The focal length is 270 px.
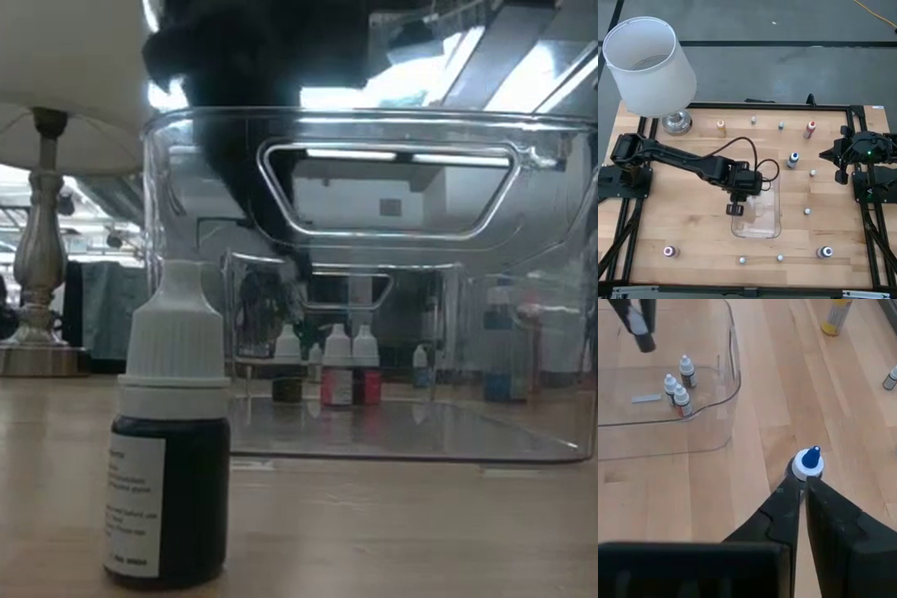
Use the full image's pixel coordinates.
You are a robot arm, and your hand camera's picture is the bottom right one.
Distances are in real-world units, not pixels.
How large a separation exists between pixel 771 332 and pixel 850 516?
0.441 m

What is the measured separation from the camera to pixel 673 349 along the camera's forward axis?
0.424 m

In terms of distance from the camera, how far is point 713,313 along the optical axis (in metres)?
0.470

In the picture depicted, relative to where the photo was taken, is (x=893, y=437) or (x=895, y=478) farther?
(x=893, y=437)

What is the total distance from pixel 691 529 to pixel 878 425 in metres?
0.281

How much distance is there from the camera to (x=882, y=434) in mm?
358

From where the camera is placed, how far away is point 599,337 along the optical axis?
16.83 inches

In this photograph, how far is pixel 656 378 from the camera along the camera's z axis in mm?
392

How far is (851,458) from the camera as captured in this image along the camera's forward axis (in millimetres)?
338

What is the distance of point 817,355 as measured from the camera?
0.432 meters

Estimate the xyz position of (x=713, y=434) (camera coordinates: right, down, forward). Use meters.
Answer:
(-0.038, -0.015, 0.310)

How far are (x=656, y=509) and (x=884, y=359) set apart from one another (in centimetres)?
41.6

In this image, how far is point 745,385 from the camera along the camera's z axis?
1.287 ft

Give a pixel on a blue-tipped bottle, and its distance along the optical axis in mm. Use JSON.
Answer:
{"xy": [808, 462], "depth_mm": 234}

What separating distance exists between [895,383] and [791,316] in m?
0.218

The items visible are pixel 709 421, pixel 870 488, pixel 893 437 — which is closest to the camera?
pixel 709 421

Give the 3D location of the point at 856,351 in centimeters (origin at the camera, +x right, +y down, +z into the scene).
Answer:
(18.6, -16.5, 44.1)
